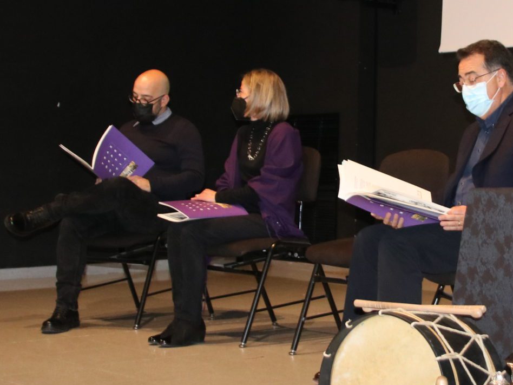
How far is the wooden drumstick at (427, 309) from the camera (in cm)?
237.5
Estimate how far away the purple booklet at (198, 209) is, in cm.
467.2
